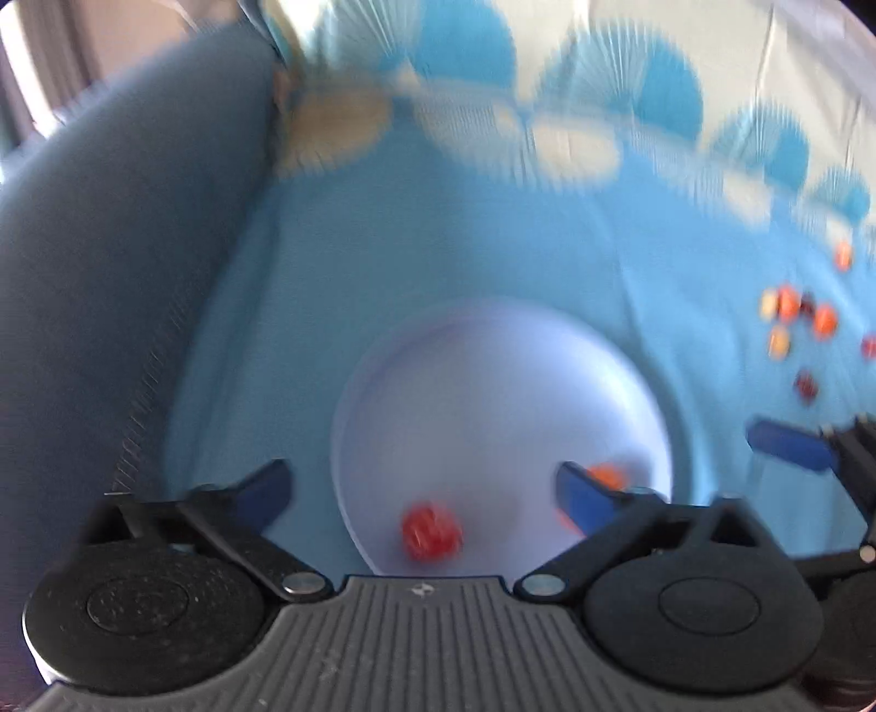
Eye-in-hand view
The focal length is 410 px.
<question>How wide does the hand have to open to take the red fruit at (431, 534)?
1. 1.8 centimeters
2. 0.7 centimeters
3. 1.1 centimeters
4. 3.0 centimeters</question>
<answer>4</answer>
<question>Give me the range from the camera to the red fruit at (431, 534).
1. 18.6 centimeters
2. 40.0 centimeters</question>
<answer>1</answer>
